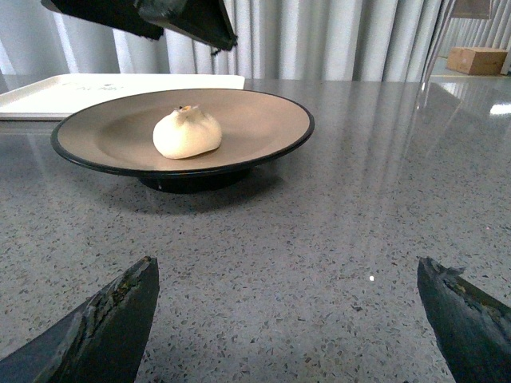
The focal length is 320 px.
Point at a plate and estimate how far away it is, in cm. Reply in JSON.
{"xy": [107, 137], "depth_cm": 29.8}
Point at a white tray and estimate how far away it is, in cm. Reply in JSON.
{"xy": [56, 97], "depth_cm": 53.9}
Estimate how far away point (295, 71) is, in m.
0.687
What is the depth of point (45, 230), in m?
0.220
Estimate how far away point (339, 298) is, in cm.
16.9
